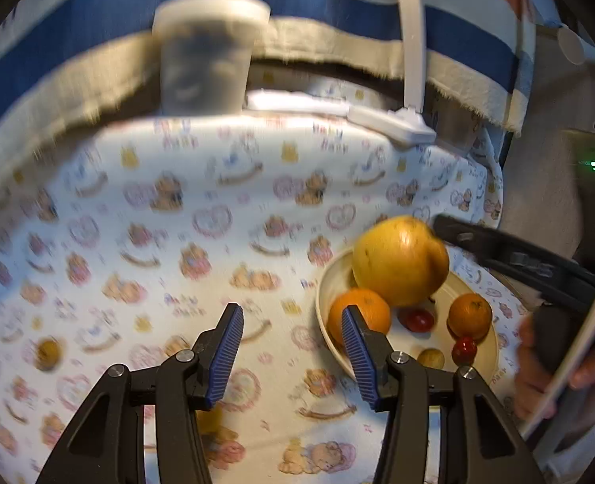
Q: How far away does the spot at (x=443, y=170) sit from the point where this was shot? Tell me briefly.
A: Around 27.2cm.
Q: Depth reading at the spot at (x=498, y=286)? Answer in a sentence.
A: The spot at (x=498, y=286) sits about 30.4cm away.
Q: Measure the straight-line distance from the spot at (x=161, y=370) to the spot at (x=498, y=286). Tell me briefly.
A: Estimated: 45.6cm.
